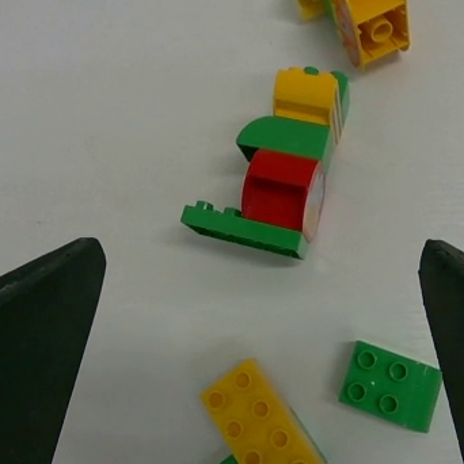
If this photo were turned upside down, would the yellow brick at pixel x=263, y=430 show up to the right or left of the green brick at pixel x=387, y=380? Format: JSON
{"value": "right"}

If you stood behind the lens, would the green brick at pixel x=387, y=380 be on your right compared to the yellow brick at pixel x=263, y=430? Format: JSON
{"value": "yes"}

